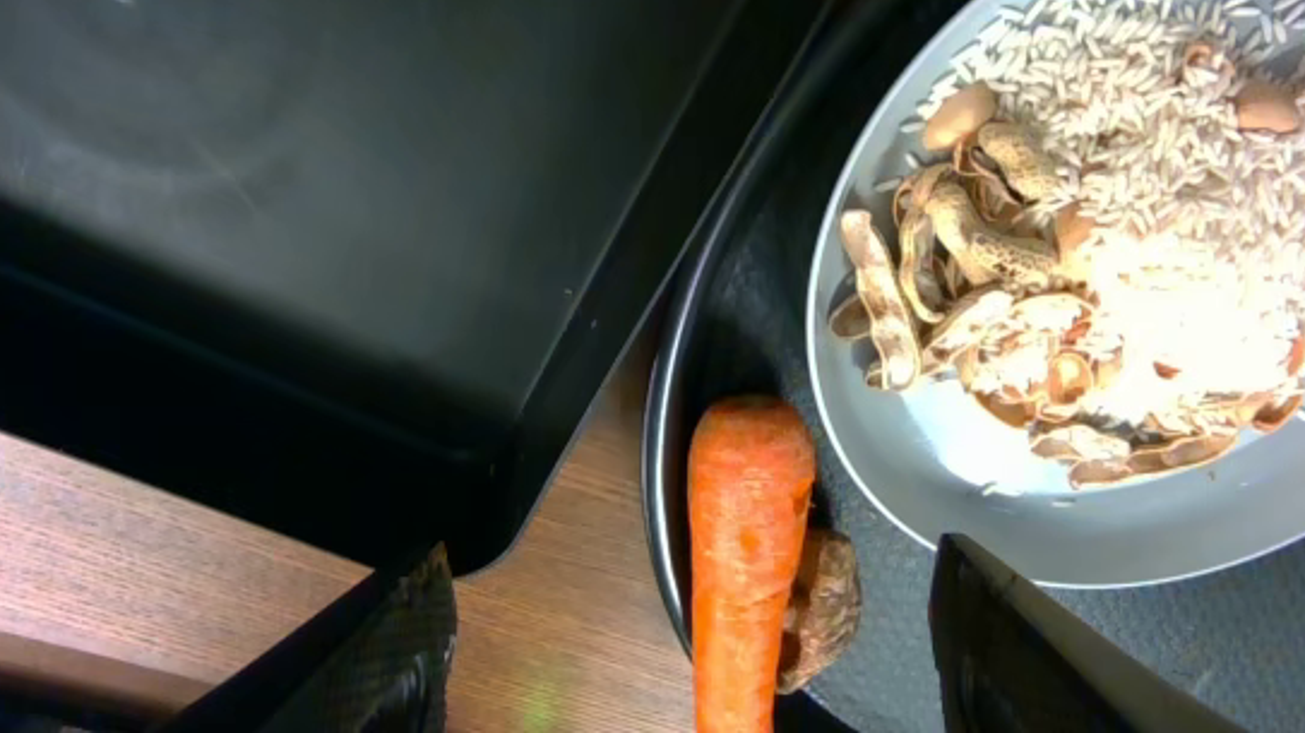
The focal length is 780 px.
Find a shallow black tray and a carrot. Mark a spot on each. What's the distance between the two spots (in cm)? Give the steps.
Shallow black tray: pixel (347, 106), depth: about 18.5 cm
Carrot: pixel (753, 448), depth: about 19.4 cm
Difference across the image: about 12.8 cm
Depth difference = 19.4 - 18.5 = 0.9 cm
Straight-line distance = sqrt(difference across the image^2 + depth difference^2) = sqrt(12.8^2 + 0.9^2) = 12.8 cm
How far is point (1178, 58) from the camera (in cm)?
17.8
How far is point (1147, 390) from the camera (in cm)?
20.7
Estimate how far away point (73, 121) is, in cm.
18.4
